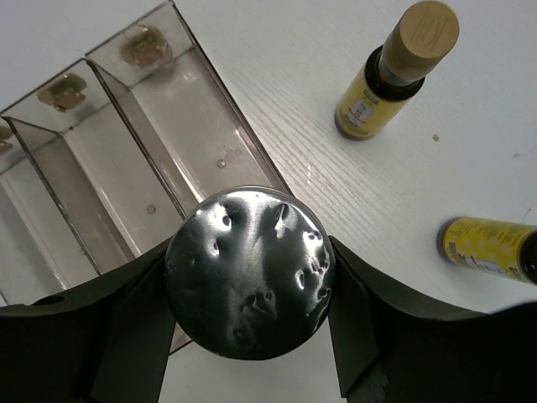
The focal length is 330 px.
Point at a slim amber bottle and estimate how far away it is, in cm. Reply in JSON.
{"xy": [424, 35], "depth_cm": 15.1}
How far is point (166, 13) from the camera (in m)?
0.25
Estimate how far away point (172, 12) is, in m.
0.25
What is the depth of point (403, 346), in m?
0.06
